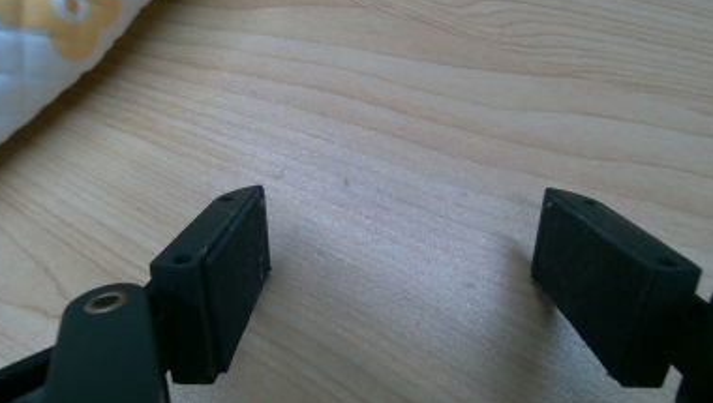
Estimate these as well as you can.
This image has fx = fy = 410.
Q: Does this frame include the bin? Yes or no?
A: no
Q: Do you see a flowered cloth anywhere? Yes or no?
A: yes
Q: What's the depth to the point at (259, 278) in inches? Round it. Digits only.
A: 4
